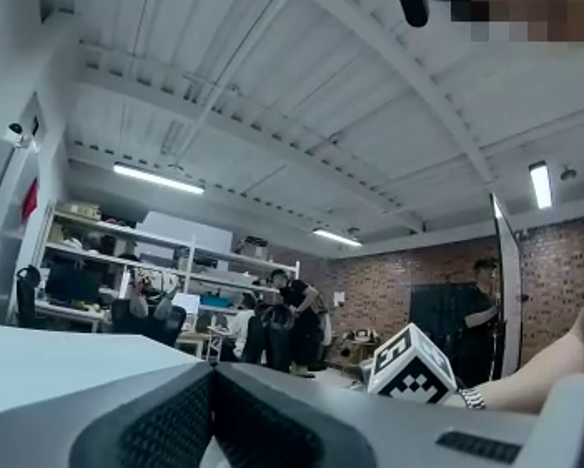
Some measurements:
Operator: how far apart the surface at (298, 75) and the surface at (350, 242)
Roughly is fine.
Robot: 3.2 metres.
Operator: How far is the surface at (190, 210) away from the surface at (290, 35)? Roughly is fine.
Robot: 2.9 metres.
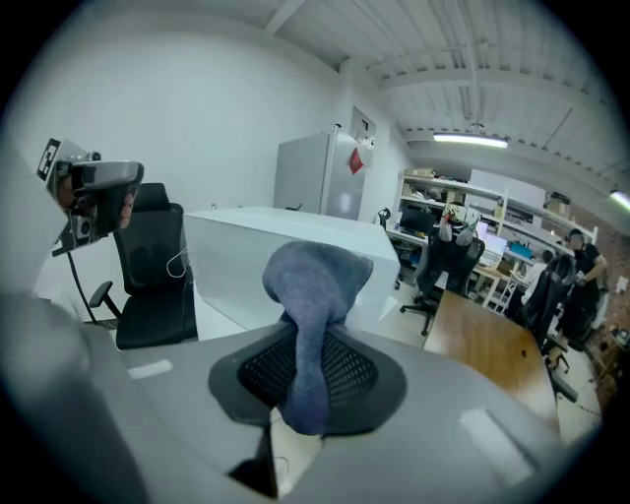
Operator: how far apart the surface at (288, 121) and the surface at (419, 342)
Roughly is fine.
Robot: 2.4 metres.
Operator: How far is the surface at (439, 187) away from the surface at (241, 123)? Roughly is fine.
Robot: 3.4 metres.
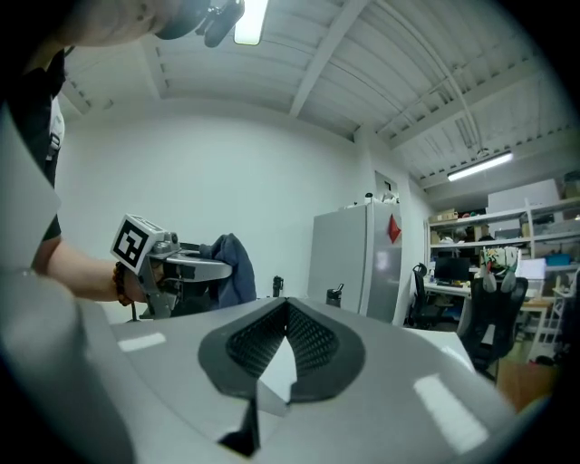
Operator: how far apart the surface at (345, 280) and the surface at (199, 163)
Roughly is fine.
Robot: 1.5 metres.
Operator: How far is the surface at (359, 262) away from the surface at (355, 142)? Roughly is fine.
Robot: 1.7 metres.
